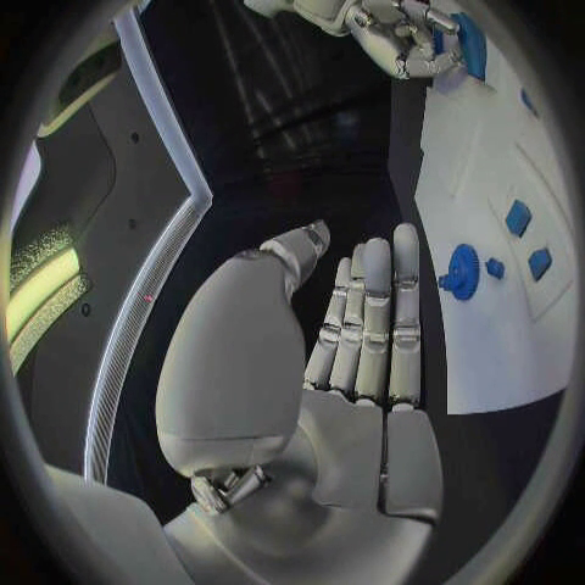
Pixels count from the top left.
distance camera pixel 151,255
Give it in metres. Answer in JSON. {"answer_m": 1.13}
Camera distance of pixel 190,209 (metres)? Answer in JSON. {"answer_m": 1.37}
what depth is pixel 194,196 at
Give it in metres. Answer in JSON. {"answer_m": 1.39}
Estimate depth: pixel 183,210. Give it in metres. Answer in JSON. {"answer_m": 1.32}
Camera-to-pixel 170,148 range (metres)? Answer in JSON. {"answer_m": 1.10}
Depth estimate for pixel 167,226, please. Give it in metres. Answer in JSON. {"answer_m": 1.23}
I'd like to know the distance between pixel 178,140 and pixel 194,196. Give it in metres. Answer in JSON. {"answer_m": 0.54}
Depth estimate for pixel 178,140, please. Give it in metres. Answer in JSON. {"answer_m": 1.16}
